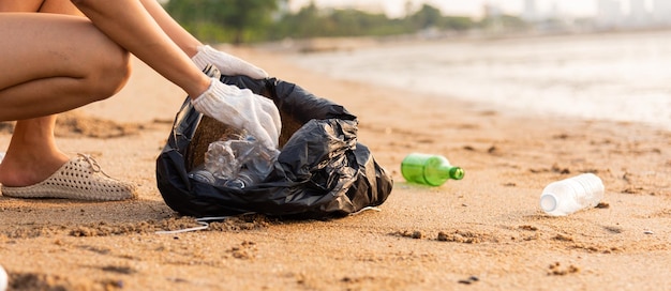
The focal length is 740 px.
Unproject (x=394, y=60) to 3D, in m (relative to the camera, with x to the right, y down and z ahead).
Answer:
(2.03, -2.90, 25.25)

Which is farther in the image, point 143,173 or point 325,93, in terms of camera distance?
point 325,93

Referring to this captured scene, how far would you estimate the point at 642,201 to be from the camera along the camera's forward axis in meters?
3.02

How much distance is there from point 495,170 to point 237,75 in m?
1.73

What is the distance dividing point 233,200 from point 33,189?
92 centimetres

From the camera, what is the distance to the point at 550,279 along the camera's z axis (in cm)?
183

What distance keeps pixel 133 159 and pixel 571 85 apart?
796 cm

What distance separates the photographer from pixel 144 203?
2703mm

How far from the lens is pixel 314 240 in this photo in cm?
218

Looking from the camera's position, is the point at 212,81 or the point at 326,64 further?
the point at 326,64

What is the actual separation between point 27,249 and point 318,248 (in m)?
0.76

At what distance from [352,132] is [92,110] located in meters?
3.83

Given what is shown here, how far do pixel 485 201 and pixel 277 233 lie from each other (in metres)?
1.06

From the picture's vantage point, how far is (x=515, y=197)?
308 centimetres

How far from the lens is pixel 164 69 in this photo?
221 centimetres

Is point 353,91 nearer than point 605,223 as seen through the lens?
No

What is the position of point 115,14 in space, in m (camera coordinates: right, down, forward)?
(-0.63, -0.38, 2.13)

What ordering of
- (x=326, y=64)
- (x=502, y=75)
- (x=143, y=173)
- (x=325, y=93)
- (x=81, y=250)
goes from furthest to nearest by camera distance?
(x=326, y=64) → (x=502, y=75) → (x=325, y=93) → (x=143, y=173) → (x=81, y=250)

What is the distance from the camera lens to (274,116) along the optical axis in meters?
2.40

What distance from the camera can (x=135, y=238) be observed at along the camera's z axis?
2.08 m

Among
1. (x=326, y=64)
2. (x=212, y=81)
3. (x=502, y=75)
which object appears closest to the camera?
(x=212, y=81)

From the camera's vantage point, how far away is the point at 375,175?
265 centimetres

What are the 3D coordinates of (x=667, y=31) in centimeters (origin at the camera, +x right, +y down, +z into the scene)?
(3153, -1085, 7044)
